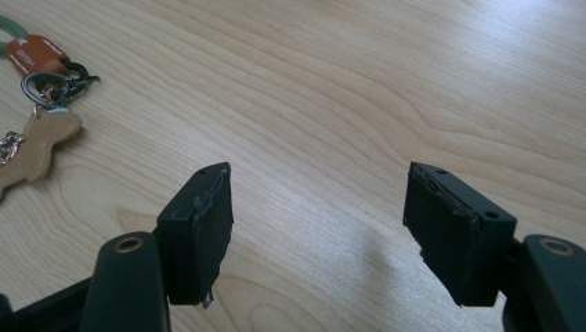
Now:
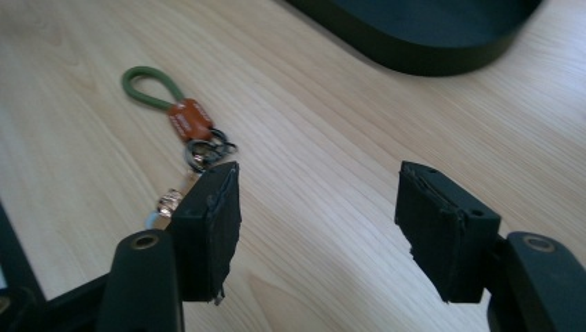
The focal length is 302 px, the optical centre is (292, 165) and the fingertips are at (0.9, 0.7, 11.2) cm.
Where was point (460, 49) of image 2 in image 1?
out of view
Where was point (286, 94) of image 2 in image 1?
[160, 21]
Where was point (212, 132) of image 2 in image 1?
[66, 66]
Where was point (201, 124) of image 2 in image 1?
[51, 59]
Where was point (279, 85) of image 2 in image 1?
[151, 13]
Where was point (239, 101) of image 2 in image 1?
[104, 35]
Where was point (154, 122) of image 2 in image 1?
out of view
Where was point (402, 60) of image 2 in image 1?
out of view
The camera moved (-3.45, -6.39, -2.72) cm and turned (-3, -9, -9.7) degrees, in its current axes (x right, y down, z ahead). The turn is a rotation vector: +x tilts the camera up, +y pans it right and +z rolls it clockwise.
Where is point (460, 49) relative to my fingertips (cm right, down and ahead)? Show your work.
Match in image 1: out of view, so can't triangulate
Depth ~ 20.5 cm
Right of the camera ~ 11.6 cm
Down from the camera ~ -8.0 cm
From the fingertips = (right, down, depth) - fingertips = (11.6, -8.0, 20.5) - (0.9, 0.7, 11.2) = (10.7, -8.7, 9.3) cm
Between the fingers? no
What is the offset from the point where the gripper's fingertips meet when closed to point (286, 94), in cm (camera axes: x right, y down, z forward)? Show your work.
Match in image 1: (160, 21)
Lens distortion: small
With the camera's turn undone = (160, 21) rotated by (3, 9, 9.7) degrees = (237, -7)
Disparity in y = -7 - 94 = -101 px
Pixels from centre = -7 - 165 = -172 px
Depth = (focal length * move down - pixels from centre * move ahead) / disparity = (302 * (-6.39) - (-172) * (-2.72)) / (-101) = (-1929.78 - 467.84) / (-101) = -2397.62 / (-101) = 23.7 cm
Right of the camera = (x - centre x) * depth / focal length = (286 - 292) * 23.7 / 302 = -0.5 cm
Down from the camera = (y - centre y) * depth / focal length = (94 - 165) * 23.7 / 302 = -5.6 cm
From the fingertips = (right, down, depth) - fingertips = (-0.5, -5.6, 23.7) - (0.9, 0.7, 11.2) = (-1.4, -6.3, 12.5) cm
Between the fingers? no
